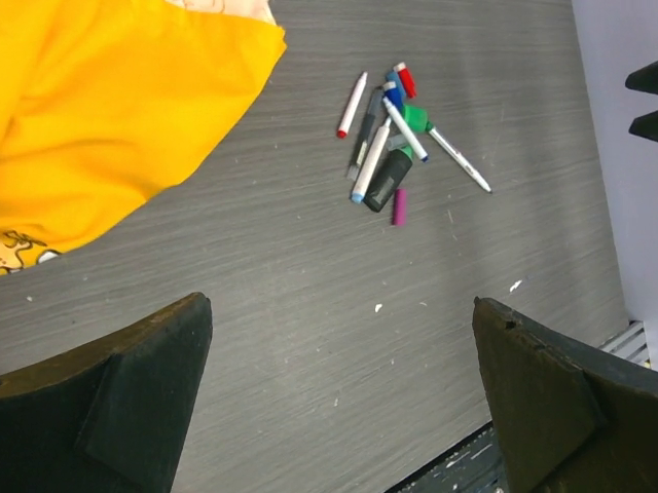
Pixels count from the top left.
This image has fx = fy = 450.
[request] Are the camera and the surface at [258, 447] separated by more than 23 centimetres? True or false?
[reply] true
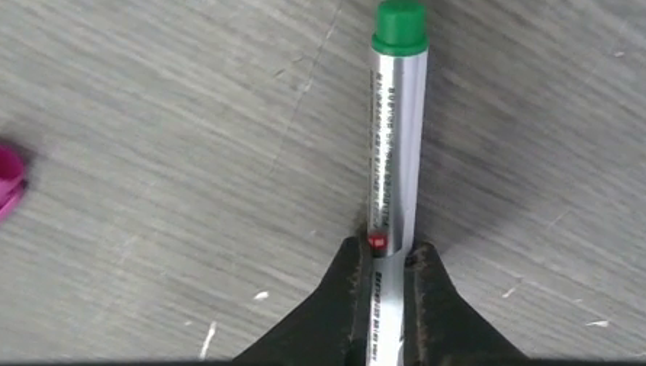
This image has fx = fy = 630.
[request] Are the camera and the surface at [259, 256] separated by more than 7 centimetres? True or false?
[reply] true
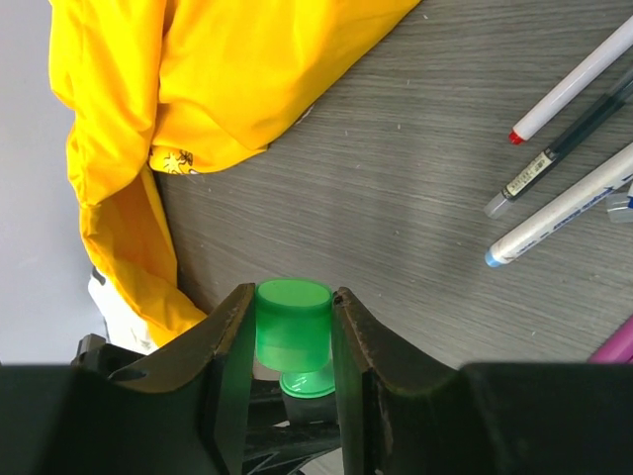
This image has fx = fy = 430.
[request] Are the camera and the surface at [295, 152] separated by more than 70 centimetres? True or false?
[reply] false
